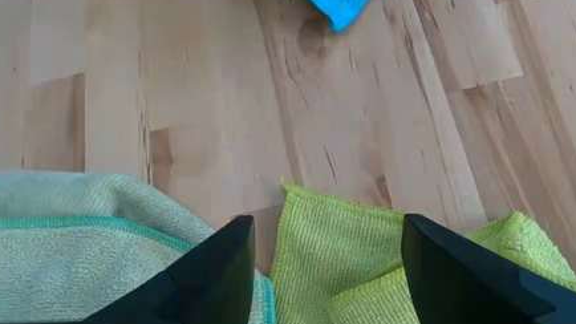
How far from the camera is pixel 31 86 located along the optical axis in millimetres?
296

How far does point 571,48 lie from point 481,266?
0.718ft

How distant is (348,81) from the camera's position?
0.254 m

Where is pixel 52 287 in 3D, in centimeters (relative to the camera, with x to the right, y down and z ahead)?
(-11.6, 6.2, 21.2)

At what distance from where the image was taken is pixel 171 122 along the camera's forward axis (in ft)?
0.876

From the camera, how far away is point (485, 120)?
0.760 ft

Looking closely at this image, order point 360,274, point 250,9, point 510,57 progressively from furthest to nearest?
point 250,9, point 510,57, point 360,274

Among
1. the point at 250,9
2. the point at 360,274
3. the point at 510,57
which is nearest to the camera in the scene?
the point at 360,274

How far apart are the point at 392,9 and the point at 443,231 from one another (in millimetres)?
205

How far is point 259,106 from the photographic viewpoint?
0.851 ft

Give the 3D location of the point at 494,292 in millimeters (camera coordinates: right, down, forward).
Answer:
(32, 20, 66)

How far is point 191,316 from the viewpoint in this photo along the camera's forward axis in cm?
6.1

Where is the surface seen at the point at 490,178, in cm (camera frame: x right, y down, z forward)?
(10.5, 0.9, 22.1)

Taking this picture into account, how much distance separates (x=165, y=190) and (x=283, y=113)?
3.25 inches

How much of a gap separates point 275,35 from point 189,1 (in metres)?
0.070

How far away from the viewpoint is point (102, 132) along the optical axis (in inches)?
10.78

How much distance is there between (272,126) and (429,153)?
0.089 metres

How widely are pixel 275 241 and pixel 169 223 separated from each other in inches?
2.23

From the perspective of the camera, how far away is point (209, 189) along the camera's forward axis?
0.248 meters

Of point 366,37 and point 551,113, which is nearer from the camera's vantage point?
point 551,113

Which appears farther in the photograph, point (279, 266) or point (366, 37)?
point (366, 37)

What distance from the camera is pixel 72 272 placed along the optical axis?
8.31 inches

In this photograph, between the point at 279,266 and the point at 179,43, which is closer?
the point at 279,266
